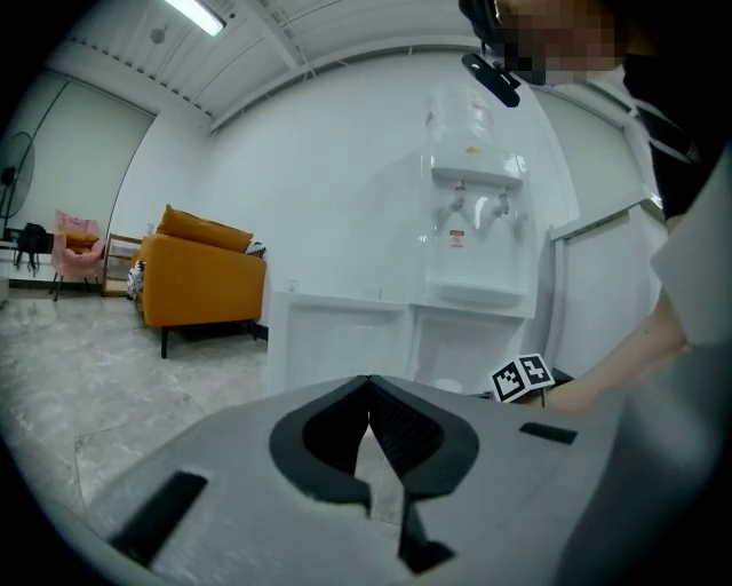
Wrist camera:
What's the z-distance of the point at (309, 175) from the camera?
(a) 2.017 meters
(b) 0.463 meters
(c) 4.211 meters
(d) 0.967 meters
(d) 0.967 meters
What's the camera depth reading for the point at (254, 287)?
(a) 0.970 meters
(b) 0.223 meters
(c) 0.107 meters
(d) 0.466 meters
(a) 0.970 meters
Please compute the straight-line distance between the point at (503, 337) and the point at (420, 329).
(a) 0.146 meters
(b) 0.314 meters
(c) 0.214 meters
(c) 0.214 meters
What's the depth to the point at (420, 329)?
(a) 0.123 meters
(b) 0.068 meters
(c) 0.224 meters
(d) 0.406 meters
(d) 0.406 meters
